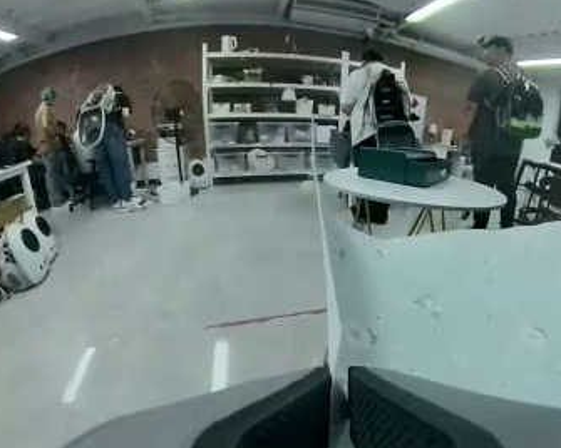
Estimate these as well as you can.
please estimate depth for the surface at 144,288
1.43 m

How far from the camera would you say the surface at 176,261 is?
1.72 m

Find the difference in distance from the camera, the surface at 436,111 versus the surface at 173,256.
2.32 m

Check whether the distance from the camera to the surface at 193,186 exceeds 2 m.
yep

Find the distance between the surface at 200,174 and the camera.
3.68 m

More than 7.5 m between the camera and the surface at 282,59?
nope

